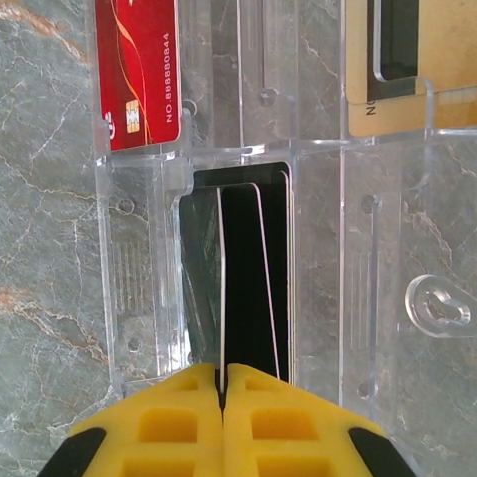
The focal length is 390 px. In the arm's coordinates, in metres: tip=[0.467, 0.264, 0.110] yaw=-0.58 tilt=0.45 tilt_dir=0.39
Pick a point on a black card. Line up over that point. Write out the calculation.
Black card: pixel (251, 270)
Going straight down, the gripper lands at: (175, 298)
Gap right in the image ≈ 0.010 m
Gap up in the image ≈ 0.025 m
Image right, in the arm's axes = (cos(yaw), sin(yaw)) = (cos(-0.58), sin(-0.58)) = (0.836, -0.548)
Image up, in the arm's axes = (-sin(yaw), cos(yaw)) = (0.548, 0.836)
Move = gap right · image right + gap up · image up = 0.010 · (0.836, -0.548) + 0.025 · (0.548, 0.836) = (0.022, 0.015) m
Target = tip + move = (0.467, 0.264) + (0.022, 0.015) = (0.489, 0.279) m
Length of the move = √(0.022² + 0.015²) = 0.027 m
Lined up to begin with (within 0.02 m)? 0.027 ≥ 0.02, so no
